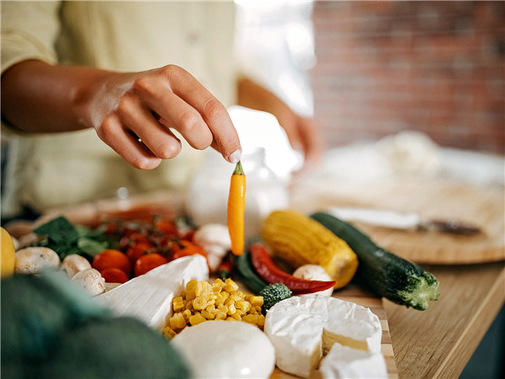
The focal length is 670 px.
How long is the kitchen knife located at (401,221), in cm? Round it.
20
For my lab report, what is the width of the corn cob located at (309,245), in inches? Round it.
2
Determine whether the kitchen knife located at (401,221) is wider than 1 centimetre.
Yes
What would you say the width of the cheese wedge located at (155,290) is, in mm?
46
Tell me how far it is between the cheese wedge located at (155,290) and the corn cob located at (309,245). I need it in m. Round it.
0.19
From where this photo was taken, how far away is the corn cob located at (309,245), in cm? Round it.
73
